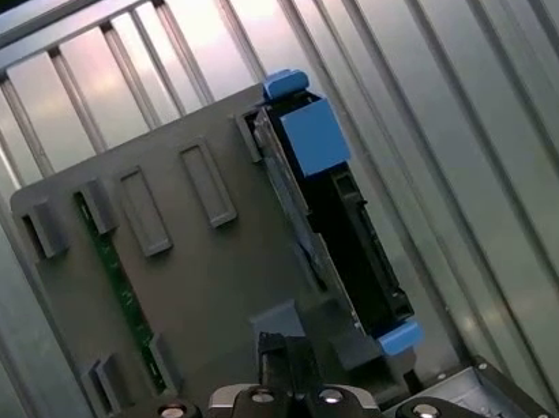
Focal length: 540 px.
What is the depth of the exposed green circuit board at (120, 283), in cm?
33.9
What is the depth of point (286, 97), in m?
0.216
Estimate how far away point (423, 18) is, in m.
0.377
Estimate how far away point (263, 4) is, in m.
0.375
